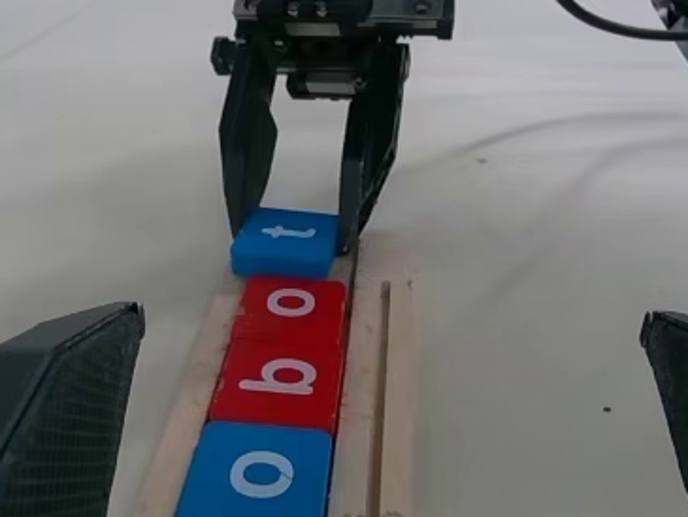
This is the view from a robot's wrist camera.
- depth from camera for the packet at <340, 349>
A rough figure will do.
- I don't see the packet anywhere in the frame.
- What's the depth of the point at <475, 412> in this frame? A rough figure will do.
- Maybe 8 inches.
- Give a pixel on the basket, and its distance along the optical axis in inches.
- I don't see the basket anywhere in the frame.
